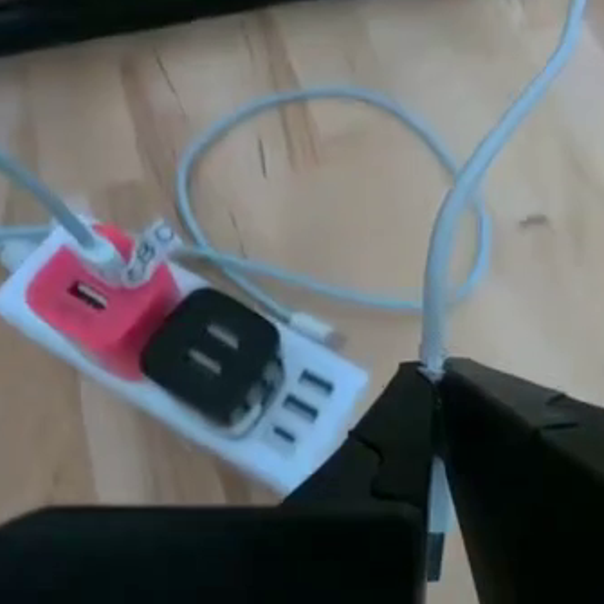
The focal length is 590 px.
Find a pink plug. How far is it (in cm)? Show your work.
Pixel: (92, 298)
Edges: (40, 270), (156, 327)
Apparent size = √((156 - 40)² + (327 - 270)²) = 129 px
Real size ≈ 3.7 cm
Depth = focal length × real size / apparent size = 590 × 3.7 / 129 = 16.9 cm
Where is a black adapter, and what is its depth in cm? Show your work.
Pixel: (217, 357)
Edges: (186, 403), (249, 308)
Apparent size = √((249 - 186)² + (403 - 308)²) = 114 px
Real size ≈ 3.1 cm
Depth = focal length × real size / apparent size = 590 × 3.1 / 114 = 16.0 cm
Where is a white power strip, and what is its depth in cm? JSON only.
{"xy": [305, 428], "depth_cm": 19.4}
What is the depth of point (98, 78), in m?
0.297
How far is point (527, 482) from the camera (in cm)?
6.5
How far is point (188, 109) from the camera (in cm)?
29.4
